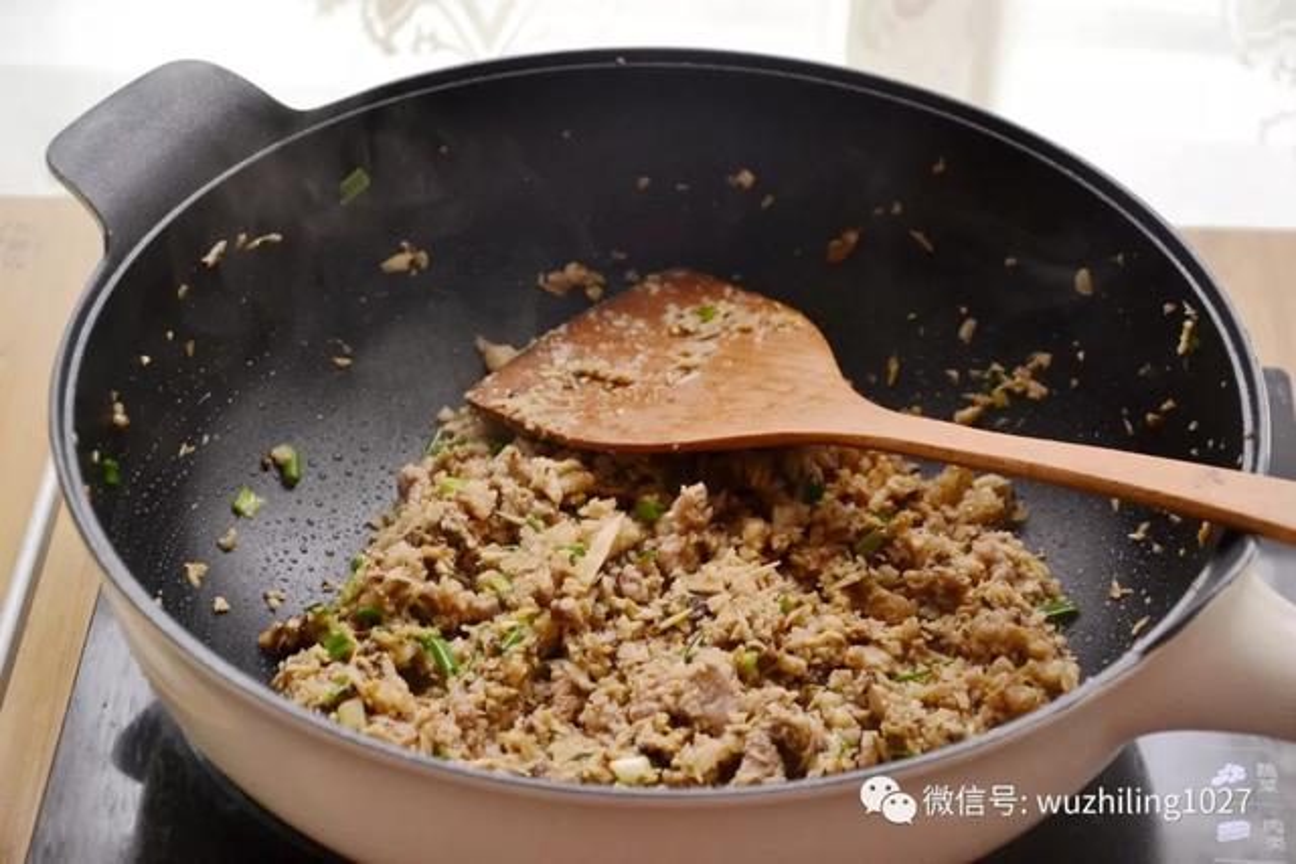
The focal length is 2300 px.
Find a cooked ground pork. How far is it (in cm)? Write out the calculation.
Position in the image: (681, 612)
Edge pixels: (262, 636), (1058, 593)
Apparent span = √((1058 − 262)² + (636 − 593)²) = 797 px
Physical span ≈ 20.9 cm
Depth = focal length × physical span ÷ apparent span = 2300 × 20.9 ÷ 797 = 60.3 cm
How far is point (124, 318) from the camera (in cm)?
58.8
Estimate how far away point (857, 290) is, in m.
0.693
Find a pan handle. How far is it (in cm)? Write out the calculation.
Position in the image: (165, 144)
Edge pixels: (69, 189), (268, 96)
Apparent span = √((268 − 69)² + (189 − 96)²) = 220 px
Physical span ≈ 5.8 cm
Depth = focal length × physical span ÷ apparent span = 2300 × 5.8 ÷ 220 = 60.6 cm
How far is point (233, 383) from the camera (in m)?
0.645
